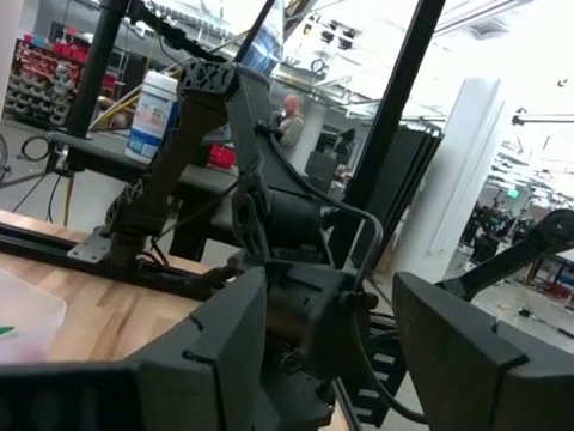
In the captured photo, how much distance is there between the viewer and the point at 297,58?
4.96 m

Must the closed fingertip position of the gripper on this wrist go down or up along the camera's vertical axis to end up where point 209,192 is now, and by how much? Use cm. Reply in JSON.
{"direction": "up", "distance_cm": 7.8}

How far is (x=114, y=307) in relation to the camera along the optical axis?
1.900 ft

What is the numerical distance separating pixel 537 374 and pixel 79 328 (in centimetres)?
55.8

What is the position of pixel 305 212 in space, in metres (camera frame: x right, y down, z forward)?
(0.017, -0.003, 0.344)

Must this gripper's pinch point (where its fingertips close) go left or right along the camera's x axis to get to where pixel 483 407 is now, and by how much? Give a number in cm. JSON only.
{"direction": "right", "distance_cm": 1.9}

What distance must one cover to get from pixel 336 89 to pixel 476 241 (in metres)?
2.65

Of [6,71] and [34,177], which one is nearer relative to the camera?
[6,71]

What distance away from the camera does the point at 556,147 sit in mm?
4476

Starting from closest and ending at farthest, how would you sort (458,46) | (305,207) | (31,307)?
(305,207) < (31,307) < (458,46)

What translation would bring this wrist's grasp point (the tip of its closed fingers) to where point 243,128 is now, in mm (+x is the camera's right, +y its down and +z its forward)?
(-56, -106, 277)

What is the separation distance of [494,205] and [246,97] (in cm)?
516.3

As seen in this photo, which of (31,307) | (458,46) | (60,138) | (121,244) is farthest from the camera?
(458,46)

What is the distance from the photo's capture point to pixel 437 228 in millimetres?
3605

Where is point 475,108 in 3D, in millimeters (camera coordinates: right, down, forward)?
(1736, -986, 3506)

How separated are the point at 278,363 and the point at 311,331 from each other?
0.07m

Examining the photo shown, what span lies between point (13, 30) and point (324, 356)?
1.739 ft

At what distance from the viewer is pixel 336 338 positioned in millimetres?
272

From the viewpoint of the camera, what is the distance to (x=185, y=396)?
4.9cm

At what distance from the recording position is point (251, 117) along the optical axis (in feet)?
1.27

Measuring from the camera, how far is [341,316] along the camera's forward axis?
0.27m

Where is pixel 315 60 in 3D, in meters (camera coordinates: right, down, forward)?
(0.362, -1.977, 4.945)

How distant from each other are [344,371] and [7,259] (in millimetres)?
572

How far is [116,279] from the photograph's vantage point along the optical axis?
2.157ft

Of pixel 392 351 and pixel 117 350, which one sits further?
pixel 392 351

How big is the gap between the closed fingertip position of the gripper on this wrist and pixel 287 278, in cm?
19.3

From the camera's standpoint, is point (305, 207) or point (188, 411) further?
point (305, 207)
